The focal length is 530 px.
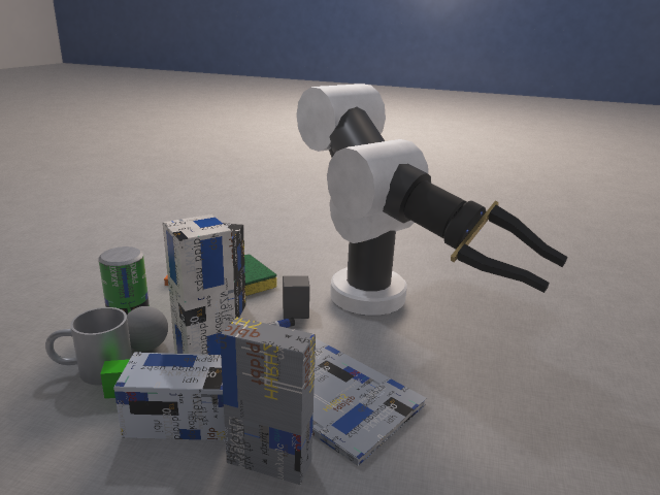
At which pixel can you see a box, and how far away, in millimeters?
[268, 398], 547 millimeters

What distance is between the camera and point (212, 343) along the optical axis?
28.49 inches

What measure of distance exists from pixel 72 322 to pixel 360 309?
0.446m

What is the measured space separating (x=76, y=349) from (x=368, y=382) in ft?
1.305

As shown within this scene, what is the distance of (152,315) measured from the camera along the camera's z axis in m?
0.775

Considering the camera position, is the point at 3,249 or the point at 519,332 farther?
the point at 3,249

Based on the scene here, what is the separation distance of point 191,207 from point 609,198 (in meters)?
1.234

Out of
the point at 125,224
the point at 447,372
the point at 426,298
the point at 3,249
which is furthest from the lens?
the point at 125,224

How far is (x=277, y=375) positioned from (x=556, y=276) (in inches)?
30.09

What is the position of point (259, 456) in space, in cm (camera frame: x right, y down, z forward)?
(-7.8, 23.1, 58.4)

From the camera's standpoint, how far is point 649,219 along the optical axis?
56.73 inches

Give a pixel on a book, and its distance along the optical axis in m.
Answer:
[357,404], 0.689 m

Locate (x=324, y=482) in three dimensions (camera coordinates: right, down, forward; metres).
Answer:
(-0.006, 0.261, 0.586)

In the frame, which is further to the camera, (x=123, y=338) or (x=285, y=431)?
(x=123, y=338)

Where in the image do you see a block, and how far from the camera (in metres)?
(296, 297), 0.881 metres

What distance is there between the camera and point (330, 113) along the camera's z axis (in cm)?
85.1

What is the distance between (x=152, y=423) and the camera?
0.625 m

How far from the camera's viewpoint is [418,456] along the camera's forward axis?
2.055ft

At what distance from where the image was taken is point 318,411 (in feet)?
2.211

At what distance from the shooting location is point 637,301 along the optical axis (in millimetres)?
1003
